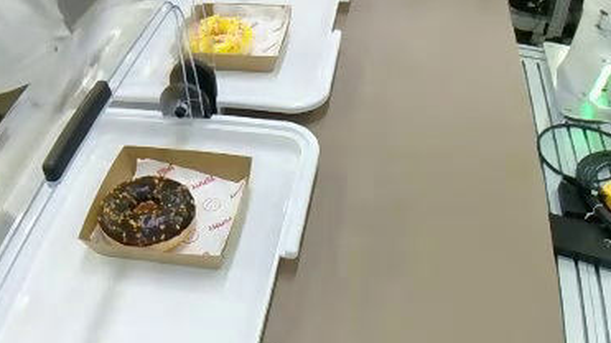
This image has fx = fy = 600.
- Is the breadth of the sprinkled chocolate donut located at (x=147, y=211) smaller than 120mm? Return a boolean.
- True
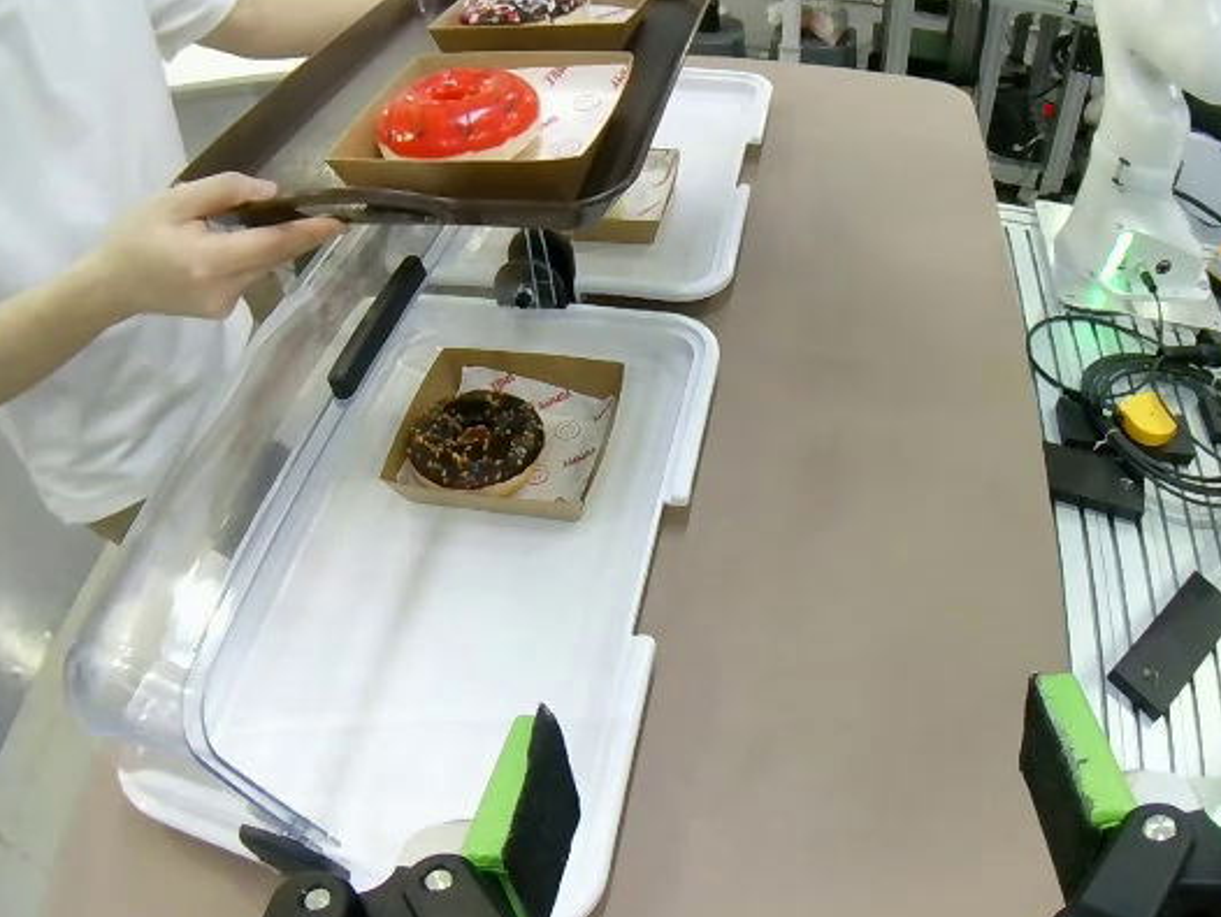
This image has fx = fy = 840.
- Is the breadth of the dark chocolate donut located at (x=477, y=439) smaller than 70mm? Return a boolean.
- False
